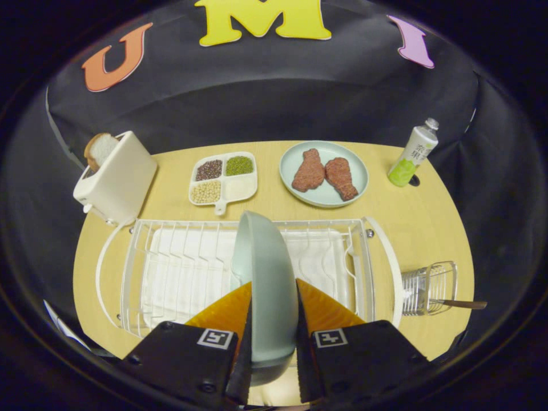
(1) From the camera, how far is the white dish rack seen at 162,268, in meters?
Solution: 0.30
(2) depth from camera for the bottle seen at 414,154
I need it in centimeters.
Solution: 29
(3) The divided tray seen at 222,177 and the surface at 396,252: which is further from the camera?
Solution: divided tray seen at 222,177
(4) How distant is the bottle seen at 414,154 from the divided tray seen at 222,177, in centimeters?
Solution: 45
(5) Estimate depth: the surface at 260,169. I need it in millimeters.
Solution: 445
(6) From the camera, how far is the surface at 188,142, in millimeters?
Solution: 584
